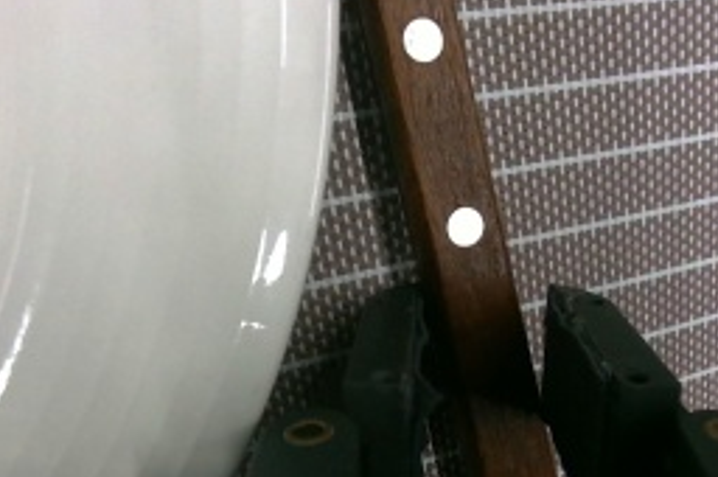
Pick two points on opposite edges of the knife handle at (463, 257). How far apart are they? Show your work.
Real size ≈ 1.2 cm
Endpoints: (422, 267), (507, 248)
Size in pixels = √((507 − 422)² + (267 − 248)²) = 87 px
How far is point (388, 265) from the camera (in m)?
0.101
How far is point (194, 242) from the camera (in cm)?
6.1
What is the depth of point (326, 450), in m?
0.065
